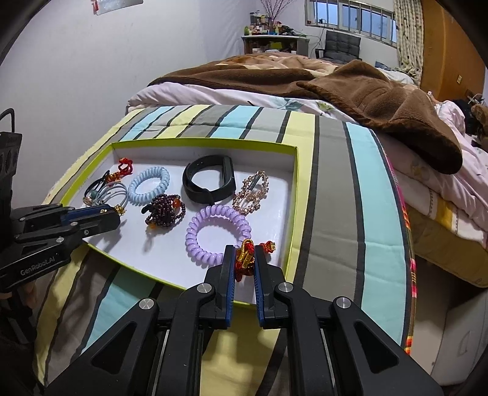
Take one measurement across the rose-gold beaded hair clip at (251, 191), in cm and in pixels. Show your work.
Real span ≈ 2.2 cm
Endpoints: (242, 186), (261, 198)
Span in pixels = √((261 - 242)² + (198 - 186)²) = 22 px
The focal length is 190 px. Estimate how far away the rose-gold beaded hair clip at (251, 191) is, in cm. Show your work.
Distance from the camera = focal length · real span / span in pixels = 190 · 2.2 / 22 = 19.0 cm
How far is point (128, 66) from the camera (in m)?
0.873
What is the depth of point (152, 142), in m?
0.219
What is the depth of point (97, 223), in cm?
12.8
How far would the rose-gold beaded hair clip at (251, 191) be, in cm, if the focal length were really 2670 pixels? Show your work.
Distance from the camera = focal length · real span / span in pixels = 2670 · 2.2 / 22 = 267.0 cm
